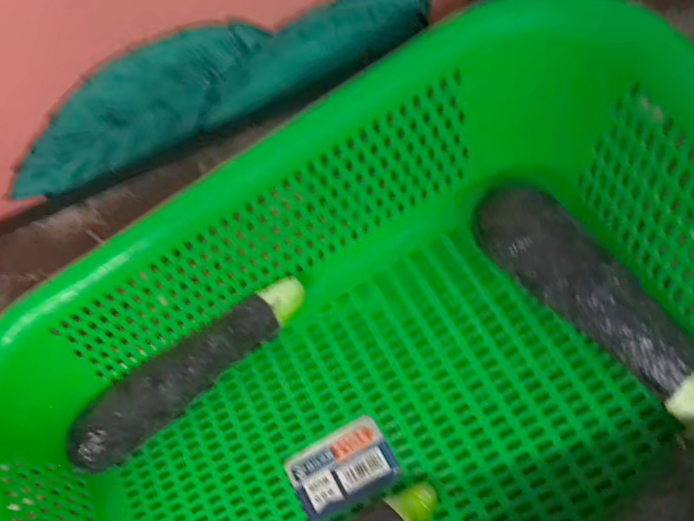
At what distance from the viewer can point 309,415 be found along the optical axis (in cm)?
36.4

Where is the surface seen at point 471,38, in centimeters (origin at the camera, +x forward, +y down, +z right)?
(34.3, -9.4, 5.1)

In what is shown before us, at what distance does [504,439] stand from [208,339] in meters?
0.163

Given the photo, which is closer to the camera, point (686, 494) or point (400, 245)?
point (686, 494)

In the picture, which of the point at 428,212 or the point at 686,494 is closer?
the point at 686,494

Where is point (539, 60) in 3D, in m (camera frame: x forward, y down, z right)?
(0.352, -0.084, 0.083)

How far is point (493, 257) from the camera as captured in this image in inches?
14.52

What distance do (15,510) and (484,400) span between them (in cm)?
25.2

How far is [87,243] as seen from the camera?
1.451 ft

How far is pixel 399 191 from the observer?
388mm

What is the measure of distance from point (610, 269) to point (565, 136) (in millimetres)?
70

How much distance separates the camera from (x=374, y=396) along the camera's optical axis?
0.367 m

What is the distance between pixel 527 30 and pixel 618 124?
59mm

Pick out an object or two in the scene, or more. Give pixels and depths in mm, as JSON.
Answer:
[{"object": "barcode sticker", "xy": [343, 470], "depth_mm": 349}]

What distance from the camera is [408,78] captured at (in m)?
0.339

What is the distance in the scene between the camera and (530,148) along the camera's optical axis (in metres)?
0.388

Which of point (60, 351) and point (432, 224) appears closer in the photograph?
point (60, 351)

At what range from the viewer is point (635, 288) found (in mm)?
348
